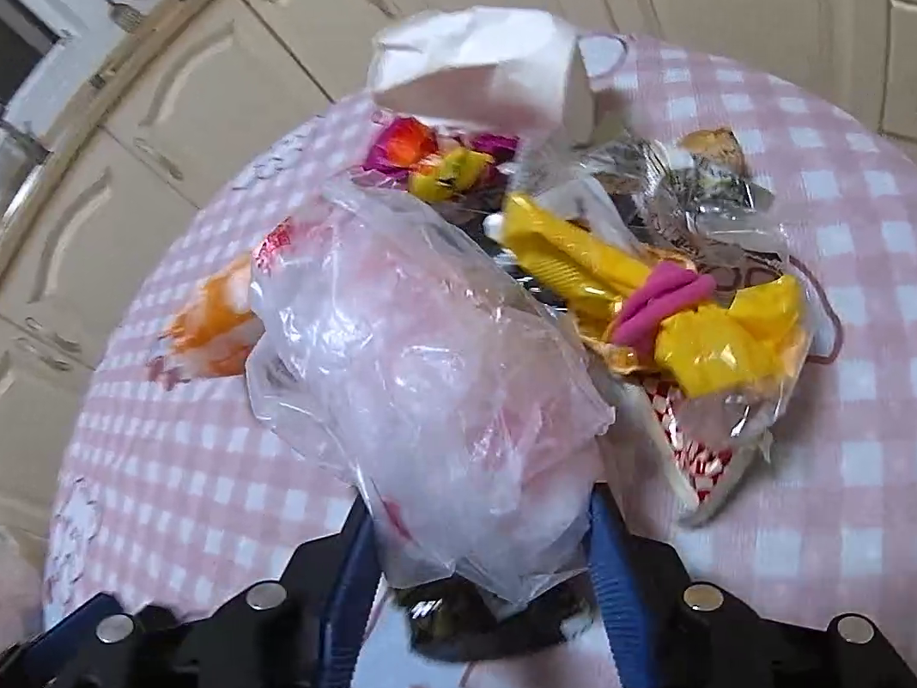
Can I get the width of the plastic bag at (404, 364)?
My estimate is 2.3 inches.
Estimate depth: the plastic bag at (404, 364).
Around 4.2 inches.
